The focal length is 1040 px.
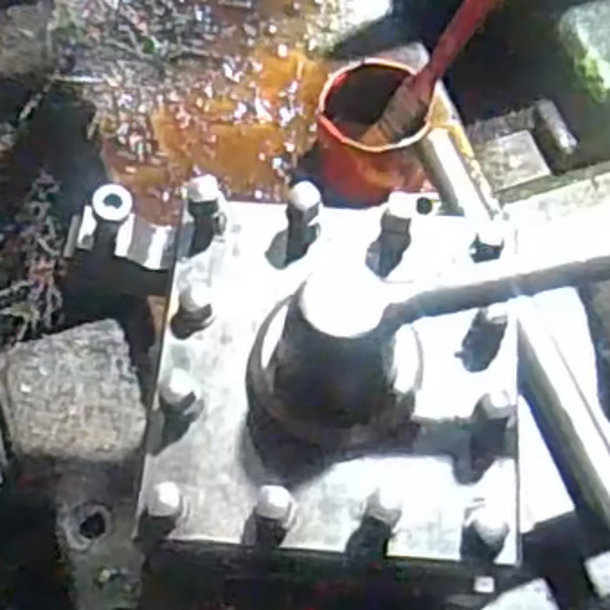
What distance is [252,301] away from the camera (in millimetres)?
410

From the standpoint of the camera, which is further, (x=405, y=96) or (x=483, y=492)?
(x=405, y=96)

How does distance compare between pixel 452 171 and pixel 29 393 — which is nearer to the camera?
pixel 452 171

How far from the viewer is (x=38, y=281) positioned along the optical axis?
2.437ft

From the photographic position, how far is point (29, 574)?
1.985 feet

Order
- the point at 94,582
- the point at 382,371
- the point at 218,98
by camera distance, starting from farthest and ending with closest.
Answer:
the point at 218,98
the point at 94,582
the point at 382,371

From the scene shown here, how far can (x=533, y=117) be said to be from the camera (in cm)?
71.1

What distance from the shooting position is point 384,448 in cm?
38.5

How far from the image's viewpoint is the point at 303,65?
64.3cm

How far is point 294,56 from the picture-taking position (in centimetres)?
64.6

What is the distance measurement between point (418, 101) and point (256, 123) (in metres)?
0.11

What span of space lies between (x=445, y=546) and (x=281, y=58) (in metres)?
0.37

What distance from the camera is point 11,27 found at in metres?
0.75

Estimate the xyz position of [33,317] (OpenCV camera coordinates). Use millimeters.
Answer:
(-192, 8, 745)

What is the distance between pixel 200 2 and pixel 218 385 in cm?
34.7

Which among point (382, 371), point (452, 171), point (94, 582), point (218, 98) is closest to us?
point (382, 371)

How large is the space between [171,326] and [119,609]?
233 millimetres

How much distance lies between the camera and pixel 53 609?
58.7 centimetres

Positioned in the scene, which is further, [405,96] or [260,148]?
[260,148]

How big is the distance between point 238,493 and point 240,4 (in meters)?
0.38

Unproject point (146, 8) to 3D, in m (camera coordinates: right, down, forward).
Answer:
(-0.101, -0.190, 0.654)

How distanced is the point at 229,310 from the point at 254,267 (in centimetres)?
2.1

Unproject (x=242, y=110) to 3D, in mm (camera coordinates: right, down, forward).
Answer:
(-39, -119, 630)
